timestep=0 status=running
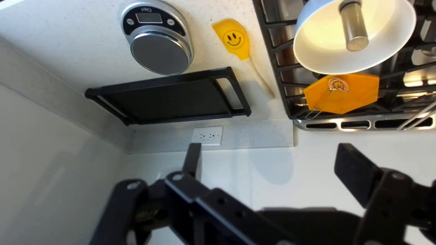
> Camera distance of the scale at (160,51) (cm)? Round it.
53
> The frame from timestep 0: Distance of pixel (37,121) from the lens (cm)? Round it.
74
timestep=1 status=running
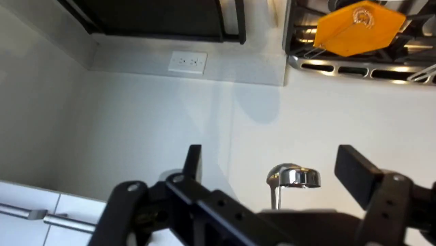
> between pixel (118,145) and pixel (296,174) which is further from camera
pixel (118,145)
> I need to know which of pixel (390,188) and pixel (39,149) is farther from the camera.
pixel (39,149)
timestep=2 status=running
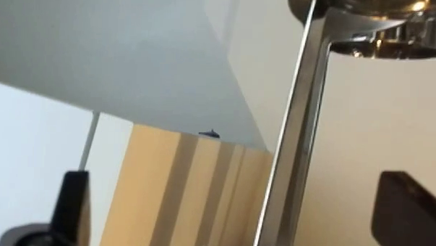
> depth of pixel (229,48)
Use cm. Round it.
57
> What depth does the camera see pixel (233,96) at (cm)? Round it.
57
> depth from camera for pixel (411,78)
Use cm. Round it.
52
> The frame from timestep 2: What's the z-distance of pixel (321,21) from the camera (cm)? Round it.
29
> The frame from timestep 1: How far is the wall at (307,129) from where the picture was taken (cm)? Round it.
74
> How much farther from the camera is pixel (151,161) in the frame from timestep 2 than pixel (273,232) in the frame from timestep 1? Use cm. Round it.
19
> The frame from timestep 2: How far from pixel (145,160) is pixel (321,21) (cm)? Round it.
12
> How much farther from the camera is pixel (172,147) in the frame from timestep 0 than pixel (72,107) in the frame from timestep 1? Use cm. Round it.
15
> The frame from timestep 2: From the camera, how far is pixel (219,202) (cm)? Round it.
42
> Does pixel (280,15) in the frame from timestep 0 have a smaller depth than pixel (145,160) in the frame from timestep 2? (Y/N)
N
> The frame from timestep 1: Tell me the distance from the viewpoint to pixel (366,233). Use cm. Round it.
7
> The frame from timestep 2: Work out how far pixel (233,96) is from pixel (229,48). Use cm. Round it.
5
